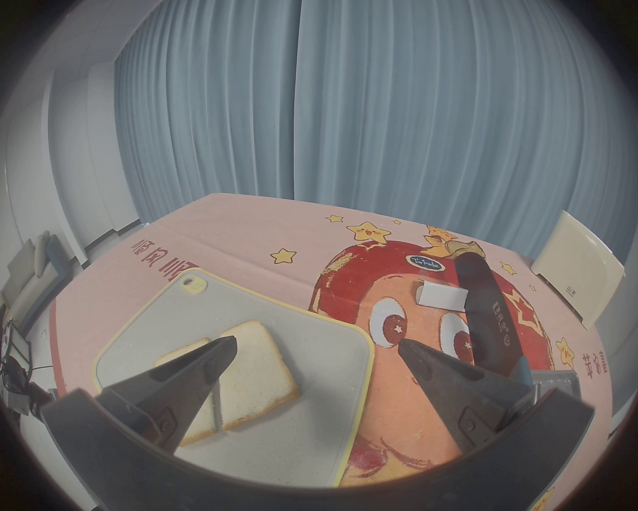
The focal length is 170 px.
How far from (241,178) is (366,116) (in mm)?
824

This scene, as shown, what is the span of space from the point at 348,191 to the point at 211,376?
910mm

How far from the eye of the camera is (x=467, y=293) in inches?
6.35

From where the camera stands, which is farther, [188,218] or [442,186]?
[442,186]

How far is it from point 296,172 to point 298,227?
0.63 metres

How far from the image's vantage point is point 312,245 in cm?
27.2

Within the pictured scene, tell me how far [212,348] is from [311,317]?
0.346 ft

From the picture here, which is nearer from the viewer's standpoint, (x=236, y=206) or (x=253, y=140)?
(x=236, y=206)

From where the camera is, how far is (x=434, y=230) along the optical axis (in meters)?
0.34

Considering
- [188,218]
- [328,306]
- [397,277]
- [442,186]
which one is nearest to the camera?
[328,306]

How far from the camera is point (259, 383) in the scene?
0.10 m

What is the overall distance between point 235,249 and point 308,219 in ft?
0.52

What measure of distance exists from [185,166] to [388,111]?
1499 mm

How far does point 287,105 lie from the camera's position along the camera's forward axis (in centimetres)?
66.9

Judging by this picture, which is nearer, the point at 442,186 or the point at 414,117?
the point at 414,117

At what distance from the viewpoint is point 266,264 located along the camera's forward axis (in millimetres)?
231

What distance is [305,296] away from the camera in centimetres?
18.9

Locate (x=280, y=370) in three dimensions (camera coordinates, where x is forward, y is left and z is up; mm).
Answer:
(113, 29, -86)

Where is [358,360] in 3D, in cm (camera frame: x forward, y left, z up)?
(13.1, -3.3, -8.8)

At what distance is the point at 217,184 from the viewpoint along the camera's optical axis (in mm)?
1104

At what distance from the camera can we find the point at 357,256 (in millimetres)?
254

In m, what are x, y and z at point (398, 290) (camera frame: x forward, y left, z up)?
(0.200, -0.098, -0.044)

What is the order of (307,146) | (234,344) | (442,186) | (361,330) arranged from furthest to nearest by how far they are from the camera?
(307,146) > (442,186) > (361,330) > (234,344)
